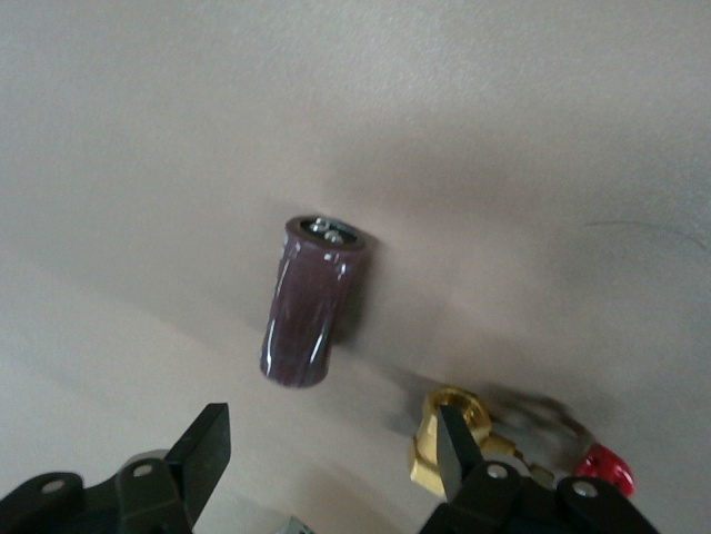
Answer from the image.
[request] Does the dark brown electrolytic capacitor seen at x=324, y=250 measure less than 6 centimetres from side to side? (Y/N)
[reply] Y
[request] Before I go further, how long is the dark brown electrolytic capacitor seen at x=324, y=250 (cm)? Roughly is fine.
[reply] 7 centimetres
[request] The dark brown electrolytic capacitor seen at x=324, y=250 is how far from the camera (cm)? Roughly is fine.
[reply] 15 centimetres
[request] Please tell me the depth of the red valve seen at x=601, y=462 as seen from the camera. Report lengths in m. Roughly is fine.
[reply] 0.14 metres
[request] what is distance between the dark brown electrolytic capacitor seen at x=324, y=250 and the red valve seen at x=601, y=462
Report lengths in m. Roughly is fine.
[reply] 0.12 metres
